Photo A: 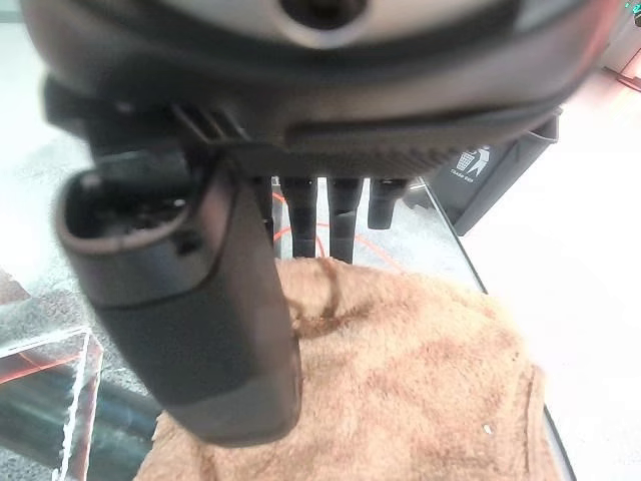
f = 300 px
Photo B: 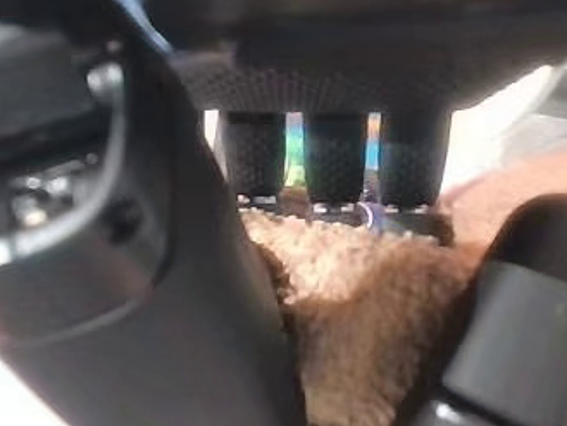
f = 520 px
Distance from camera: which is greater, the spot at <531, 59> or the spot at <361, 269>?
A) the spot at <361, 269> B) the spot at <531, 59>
A

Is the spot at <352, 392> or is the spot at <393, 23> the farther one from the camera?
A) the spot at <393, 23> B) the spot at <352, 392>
B

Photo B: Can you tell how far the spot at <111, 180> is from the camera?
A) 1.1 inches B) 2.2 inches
B

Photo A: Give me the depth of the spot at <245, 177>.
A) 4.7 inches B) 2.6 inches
B

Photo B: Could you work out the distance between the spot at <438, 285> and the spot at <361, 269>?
0.6 inches

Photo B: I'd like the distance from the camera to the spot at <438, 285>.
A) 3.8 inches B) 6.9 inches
A

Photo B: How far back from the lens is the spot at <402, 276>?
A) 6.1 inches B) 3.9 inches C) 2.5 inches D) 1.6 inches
B

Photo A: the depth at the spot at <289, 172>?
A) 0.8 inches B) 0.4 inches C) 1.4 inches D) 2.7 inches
D

